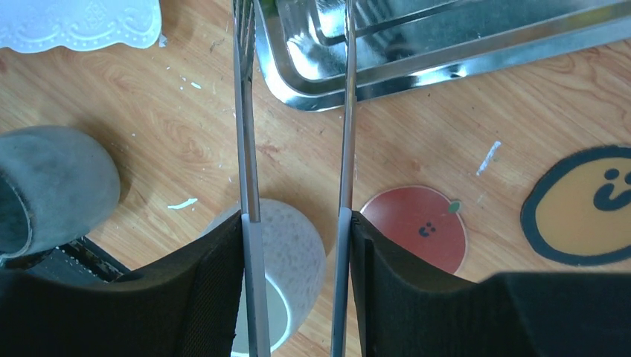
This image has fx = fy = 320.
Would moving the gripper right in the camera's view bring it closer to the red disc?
Yes
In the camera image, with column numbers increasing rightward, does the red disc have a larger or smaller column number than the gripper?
Larger
